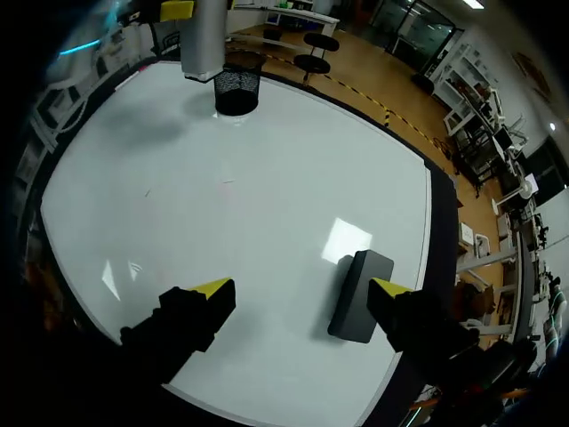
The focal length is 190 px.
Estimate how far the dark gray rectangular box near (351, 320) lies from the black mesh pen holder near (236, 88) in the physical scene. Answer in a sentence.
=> Taking depth into account, the black mesh pen holder near (236, 88) and the dark gray rectangular box near (351, 320) are 14.0 inches apart.
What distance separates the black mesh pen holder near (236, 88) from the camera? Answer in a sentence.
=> The camera is separated from the black mesh pen holder near (236, 88) by 9.3 inches.
